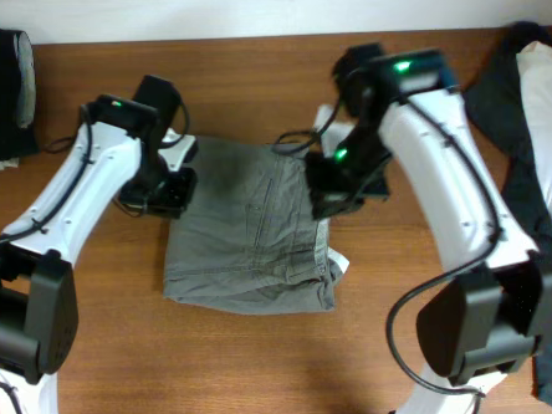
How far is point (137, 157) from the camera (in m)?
0.603
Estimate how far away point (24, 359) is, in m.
0.504
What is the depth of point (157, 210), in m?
0.789
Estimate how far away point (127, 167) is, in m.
0.594
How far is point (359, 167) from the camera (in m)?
0.655
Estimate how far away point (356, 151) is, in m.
0.647
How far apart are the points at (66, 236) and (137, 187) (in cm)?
24.3
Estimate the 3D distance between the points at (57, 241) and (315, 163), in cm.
34.7
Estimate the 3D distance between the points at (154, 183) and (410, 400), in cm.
40.0
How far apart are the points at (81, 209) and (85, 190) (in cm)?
2.3
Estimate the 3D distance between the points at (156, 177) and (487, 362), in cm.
42.1
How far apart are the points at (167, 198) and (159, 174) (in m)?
0.050
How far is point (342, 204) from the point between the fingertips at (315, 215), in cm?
8.7
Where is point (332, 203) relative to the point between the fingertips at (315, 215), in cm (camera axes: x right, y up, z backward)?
0.3, 1.6, 8.8
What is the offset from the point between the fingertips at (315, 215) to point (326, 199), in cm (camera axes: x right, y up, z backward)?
-0.6, 2.1, 9.7
